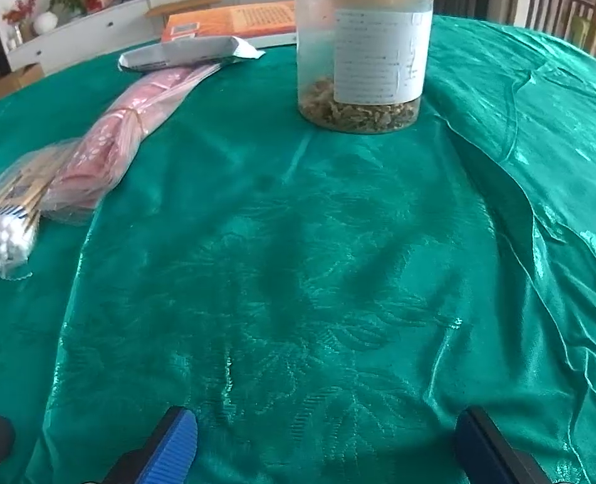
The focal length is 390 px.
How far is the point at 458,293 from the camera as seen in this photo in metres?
0.143

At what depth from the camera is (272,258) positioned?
163mm

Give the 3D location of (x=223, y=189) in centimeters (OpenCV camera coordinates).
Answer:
(-3.9, -2.8, 20.1)

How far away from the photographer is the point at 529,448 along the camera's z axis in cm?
9.6

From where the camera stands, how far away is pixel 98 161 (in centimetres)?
19.7

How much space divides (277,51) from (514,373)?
1.179 feet

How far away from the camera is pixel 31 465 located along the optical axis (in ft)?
0.334

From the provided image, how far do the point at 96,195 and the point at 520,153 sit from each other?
256 millimetres

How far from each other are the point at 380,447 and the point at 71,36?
10.089ft

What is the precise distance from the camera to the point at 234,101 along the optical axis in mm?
282

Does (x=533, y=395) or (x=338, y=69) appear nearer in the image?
(x=533, y=395)

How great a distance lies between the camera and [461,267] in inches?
6.01

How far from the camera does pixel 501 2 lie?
1.829 metres

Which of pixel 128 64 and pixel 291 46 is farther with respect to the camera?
pixel 291 46

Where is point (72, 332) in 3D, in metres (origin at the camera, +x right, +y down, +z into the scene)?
(-0.098, 0.035, 0.144)

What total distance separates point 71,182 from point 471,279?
208 mm

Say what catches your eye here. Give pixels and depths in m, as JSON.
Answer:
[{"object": "swab bag", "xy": [0, 228], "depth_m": 0.163}, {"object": "pink packet", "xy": [126, 129], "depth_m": 0.224}]

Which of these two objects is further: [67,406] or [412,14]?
[412,14]
